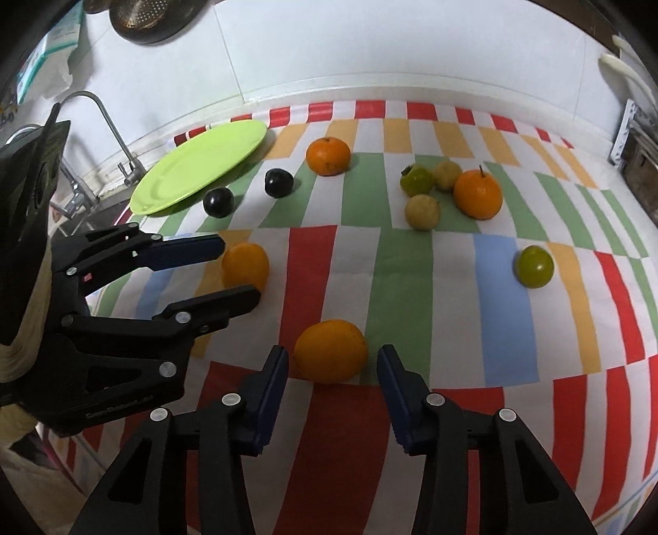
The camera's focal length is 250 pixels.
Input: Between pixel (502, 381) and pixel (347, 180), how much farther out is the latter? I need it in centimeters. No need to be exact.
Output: approximately 11 cm
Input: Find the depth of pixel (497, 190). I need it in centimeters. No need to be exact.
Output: approximately 15 cm
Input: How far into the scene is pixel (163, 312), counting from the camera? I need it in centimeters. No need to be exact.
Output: approximately 10 cm
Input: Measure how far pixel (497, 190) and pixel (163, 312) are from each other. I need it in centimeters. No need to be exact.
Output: approximately 22 cm
